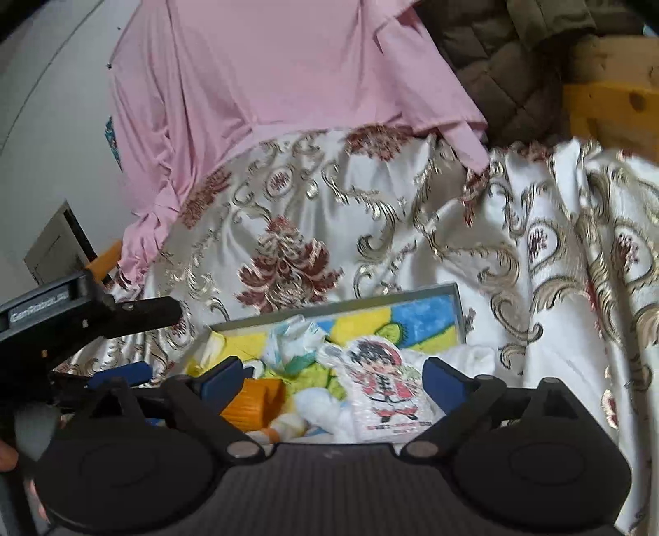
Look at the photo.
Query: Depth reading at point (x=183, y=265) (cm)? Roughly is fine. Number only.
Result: 50
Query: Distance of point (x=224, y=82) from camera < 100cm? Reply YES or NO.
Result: YES
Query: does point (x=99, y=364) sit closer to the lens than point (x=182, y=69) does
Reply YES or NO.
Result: YES
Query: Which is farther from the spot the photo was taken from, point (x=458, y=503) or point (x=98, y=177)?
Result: point (x=98, y=177)
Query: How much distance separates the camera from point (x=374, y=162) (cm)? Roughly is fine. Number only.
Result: 44
